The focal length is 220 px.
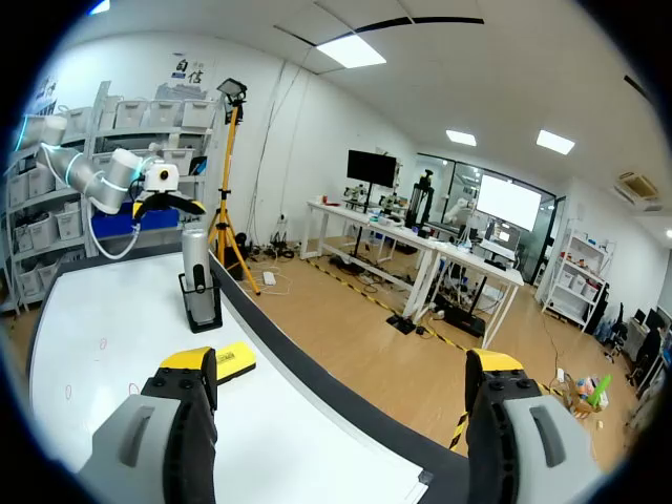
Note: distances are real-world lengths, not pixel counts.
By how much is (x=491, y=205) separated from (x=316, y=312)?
72.39 inches

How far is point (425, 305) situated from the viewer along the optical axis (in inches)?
85.01

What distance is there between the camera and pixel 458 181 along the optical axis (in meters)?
4.846

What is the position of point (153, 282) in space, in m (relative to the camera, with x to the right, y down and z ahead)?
(-0.505, 0.070, 0.433)

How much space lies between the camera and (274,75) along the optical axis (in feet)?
6.510

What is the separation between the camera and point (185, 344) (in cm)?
30.8

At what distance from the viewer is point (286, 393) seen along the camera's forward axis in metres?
0.288

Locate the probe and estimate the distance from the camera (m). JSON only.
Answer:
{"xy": [196, 257], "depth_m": 0.328}

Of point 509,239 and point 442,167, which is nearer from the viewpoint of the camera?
point 509,239

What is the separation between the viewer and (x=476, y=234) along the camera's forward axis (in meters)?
2.393

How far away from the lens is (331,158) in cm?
324.9

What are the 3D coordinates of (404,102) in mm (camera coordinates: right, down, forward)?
(1064, -2604, 2958)

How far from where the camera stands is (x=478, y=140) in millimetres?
3432

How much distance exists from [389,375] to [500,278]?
1051 mm

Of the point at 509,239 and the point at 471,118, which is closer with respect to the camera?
the point at 509,239

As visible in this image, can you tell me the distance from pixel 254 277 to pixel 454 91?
342.5 cm

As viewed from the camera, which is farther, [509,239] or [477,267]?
[509,239]

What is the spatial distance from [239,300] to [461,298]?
2.618 m
